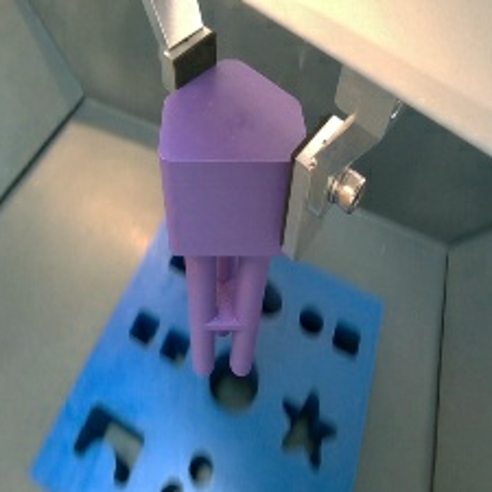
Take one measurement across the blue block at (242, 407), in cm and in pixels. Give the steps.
Real size ≈ 23.3 cm
Edge pixels: (84, 368), (360, 437)
Apparent size = sqrt((360 - 84)^2 + (437 - 368)^2) = 284 px
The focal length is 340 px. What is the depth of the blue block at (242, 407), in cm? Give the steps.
Depth = focal length * real size / apparent size = 340 * 23.3 / 284 = 27.9 cm
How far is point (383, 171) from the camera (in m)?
0.397
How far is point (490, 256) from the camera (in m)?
0.351
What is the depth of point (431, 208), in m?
0.392
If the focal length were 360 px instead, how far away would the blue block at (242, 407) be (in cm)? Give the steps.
Depth = focal length * real size / apparent size = 360 * 23.3 / 284 = 29.5 cm
